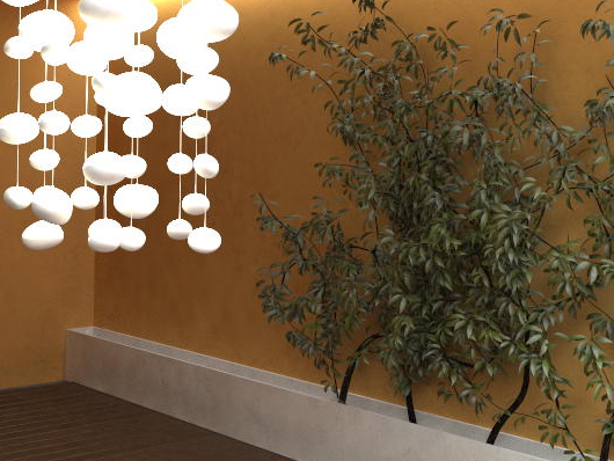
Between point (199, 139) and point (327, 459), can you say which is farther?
point (199, 139)

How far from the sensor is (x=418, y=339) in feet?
17.7

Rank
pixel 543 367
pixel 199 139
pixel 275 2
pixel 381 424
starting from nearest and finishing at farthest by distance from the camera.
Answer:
pixel 543 367 → pixel 381 424 → pixel 275 2 → pixel 199 139

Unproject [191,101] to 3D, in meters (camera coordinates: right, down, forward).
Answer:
(-0.29, -0.33, 2.57)

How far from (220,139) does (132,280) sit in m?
1.50

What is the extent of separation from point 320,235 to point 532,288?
1.10 metres

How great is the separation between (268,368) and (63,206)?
4.22 metres

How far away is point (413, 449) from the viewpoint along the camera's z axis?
5391 millimetres

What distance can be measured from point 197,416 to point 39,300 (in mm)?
1846

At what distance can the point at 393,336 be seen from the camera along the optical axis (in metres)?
5.55

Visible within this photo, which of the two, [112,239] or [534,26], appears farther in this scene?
[534,26]

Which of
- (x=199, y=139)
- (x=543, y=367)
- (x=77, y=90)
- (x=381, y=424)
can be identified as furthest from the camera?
(x=77, y=90)

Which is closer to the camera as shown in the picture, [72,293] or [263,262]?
[263,262]

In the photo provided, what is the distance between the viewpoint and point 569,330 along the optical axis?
4.97 m

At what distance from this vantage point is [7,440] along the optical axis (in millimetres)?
6252

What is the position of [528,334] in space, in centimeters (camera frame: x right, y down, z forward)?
(103, 48, 491)

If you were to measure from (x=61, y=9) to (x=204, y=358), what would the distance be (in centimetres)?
295

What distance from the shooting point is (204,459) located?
6009 mm

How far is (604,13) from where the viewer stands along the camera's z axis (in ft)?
14.3

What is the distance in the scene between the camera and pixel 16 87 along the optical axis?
24.9ft

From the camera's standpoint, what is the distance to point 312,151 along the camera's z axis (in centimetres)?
623

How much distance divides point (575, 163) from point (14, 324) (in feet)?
15.7

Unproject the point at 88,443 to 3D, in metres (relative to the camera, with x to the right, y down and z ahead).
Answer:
(-1.33, 1.29, 6.26)
